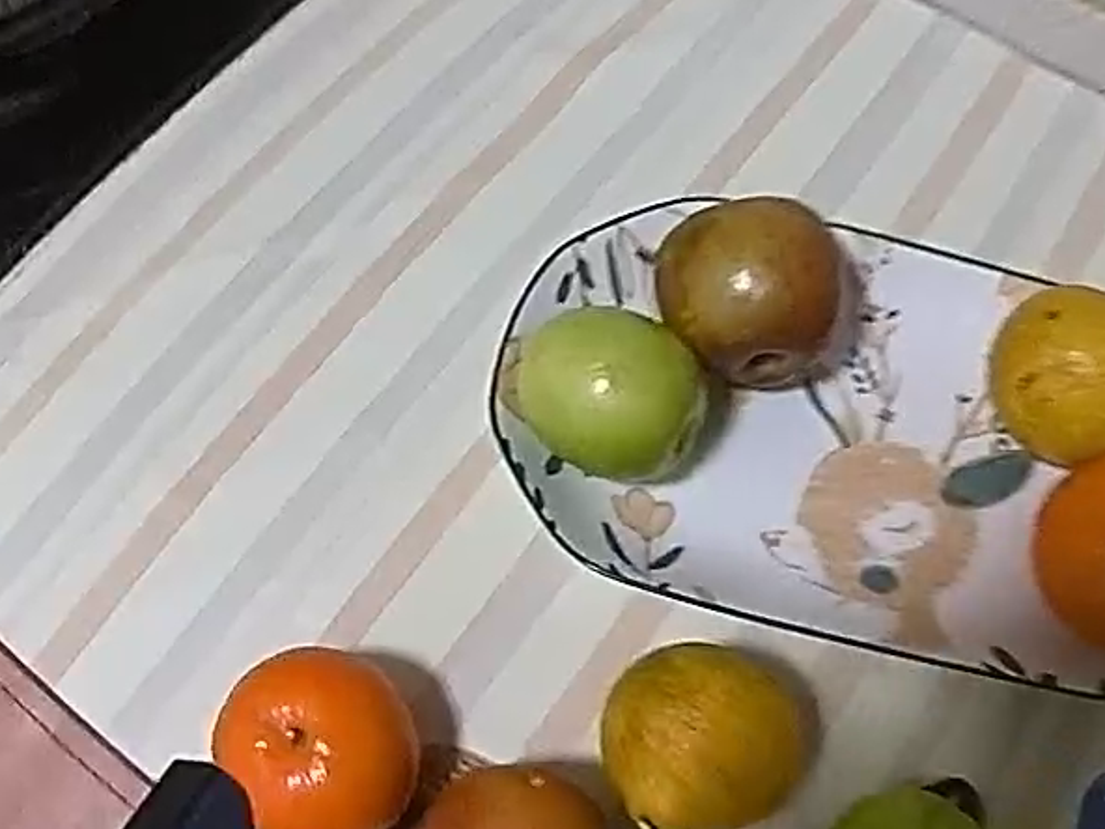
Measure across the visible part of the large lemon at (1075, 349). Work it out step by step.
Real size ≈ 6.0 cm
Endpoints: (1075, 286), (1075, 463)
Apparent size = 463 - 286 = 177 px
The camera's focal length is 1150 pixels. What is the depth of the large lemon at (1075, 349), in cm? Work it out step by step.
Depth = focal length × real size / apparent size = 1150 × 6.0 / 177 = 39.0 cm
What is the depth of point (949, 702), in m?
0.370
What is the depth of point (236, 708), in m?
0.315
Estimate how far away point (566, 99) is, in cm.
48.5
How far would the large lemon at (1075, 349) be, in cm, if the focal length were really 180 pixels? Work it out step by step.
Depth = focal length × real size / apparent size = 180 × 6.0 / 177 = 6.1 cm
